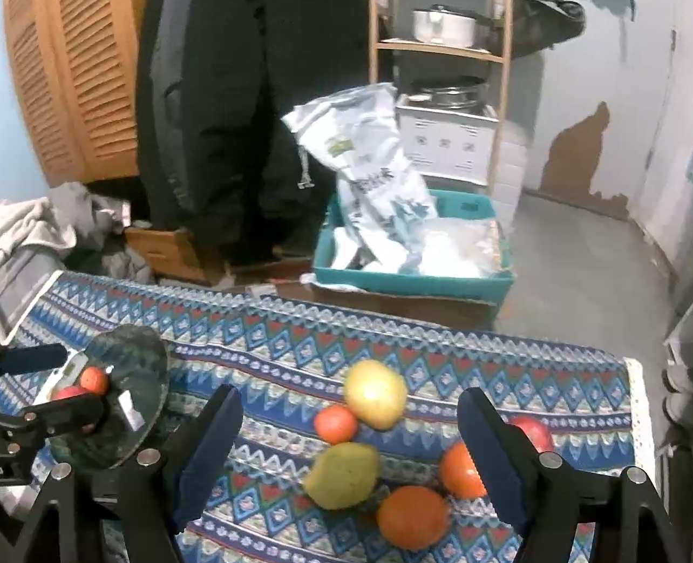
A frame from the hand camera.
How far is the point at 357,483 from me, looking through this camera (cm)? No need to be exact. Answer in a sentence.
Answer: The depth at the point at 357,483 is 26 cm.
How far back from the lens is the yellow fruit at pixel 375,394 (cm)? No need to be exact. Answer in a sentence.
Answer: The distance between the lens and the yellow fruit at pixel 375,394 is 32 cm.
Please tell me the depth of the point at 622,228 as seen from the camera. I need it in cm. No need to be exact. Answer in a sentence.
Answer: Seen from the camera, the point at 622,228 lies at a depth of 126 cm.
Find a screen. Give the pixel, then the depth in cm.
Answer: I don't see a screen.
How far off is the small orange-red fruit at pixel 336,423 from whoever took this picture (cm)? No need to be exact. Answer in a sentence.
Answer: Looking through the camera, the small orange-red fruit at pixel 336,423 is about 32 cm away.
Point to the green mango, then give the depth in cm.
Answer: 344,475, 26 cm
